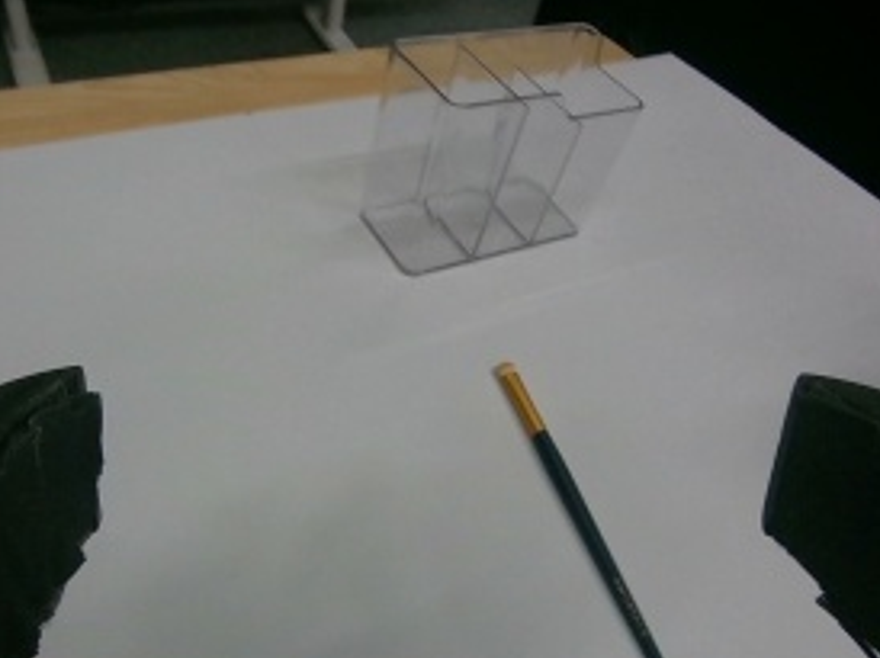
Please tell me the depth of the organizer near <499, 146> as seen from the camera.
329 millimetres

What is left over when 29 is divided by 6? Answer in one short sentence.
The remainder is 5.

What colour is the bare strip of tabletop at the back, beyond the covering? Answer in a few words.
Light wood brown.

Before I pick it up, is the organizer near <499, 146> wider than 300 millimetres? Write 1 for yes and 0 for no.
0

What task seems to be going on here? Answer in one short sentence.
The gripper seems to be about to pick up the brush, perhaps to put it in the clear holder.

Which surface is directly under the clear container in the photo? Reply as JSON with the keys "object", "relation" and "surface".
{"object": "clear container", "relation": "on", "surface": "white sheet"}

